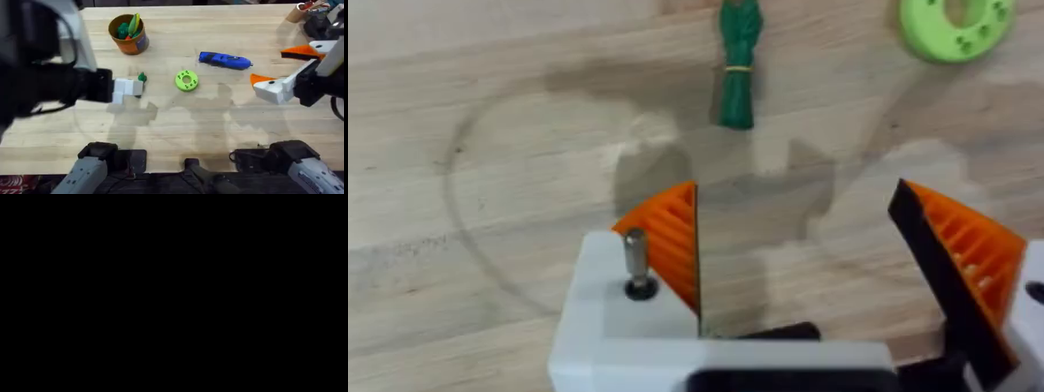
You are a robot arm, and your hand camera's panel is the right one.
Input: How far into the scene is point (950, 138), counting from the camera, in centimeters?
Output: That's 37.6 centimeters.
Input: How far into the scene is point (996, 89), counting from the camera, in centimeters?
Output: That's 37.7 centimeters.
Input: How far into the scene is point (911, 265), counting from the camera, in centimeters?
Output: That's 38.5 centimeters.
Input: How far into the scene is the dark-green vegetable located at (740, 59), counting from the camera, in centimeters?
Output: That's 33.0 centimeters.
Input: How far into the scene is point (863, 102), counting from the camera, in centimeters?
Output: That's 36.4 centimeters.
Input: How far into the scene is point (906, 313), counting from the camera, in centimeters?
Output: That's 39.0 centimeters.
